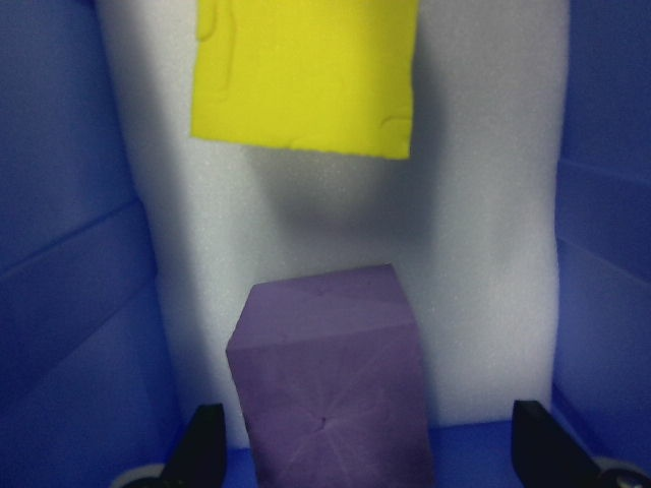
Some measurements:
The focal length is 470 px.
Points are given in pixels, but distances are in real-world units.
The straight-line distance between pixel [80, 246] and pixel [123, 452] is 75 mm.
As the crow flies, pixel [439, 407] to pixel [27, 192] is 182 mm.
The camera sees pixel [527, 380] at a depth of 212 mm.
